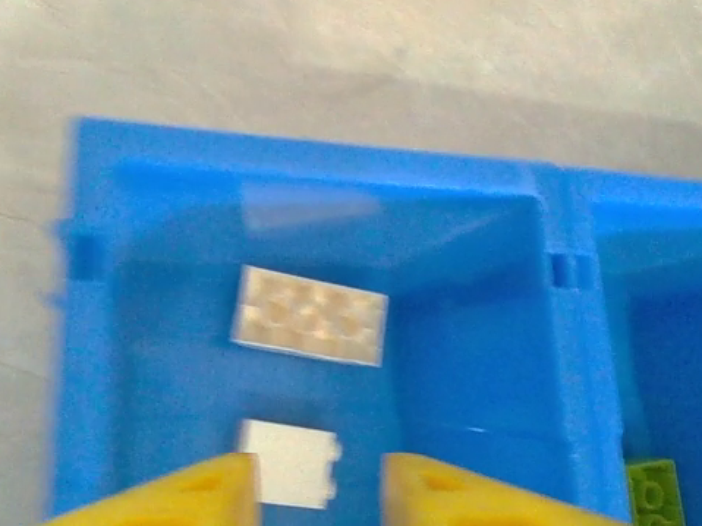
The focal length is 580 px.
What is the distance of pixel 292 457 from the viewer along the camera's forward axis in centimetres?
24.1

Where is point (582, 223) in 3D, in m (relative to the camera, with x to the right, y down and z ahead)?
(0.077, -0.013, 0.196)

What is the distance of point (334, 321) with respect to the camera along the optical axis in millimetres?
260

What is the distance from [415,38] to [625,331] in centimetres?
20.2

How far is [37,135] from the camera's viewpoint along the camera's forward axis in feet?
0.792

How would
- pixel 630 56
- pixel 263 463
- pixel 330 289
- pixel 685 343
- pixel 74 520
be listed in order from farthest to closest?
pixel 630 56
pixel 685 343
pixel 330 289
pixel 263 463
pixel 74 520

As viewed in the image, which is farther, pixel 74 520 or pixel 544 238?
pixel 544 238

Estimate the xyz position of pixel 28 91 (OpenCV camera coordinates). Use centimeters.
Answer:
(-14.2, -7.5, 24.3)

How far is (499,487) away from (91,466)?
10.3 centimetres

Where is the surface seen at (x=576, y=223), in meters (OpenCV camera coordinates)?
(0.075, -0.013, 0.195)

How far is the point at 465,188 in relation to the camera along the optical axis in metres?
0.185

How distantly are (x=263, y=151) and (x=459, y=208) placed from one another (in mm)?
74

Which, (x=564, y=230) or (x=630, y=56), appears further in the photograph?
(x=630, y=56)

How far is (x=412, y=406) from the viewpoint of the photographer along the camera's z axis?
26.0cm

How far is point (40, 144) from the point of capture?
0.241m

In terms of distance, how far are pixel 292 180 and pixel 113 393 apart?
12.8cm

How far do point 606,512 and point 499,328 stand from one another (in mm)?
65

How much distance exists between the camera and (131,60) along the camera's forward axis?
0.866 feet

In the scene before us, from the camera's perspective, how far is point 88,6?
0.261 meters

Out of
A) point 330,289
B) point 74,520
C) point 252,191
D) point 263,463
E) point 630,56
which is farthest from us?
point 630,56

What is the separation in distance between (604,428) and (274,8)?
249 millimetres

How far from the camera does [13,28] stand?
246mm

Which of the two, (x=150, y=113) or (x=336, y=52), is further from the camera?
(x=336, y=52)
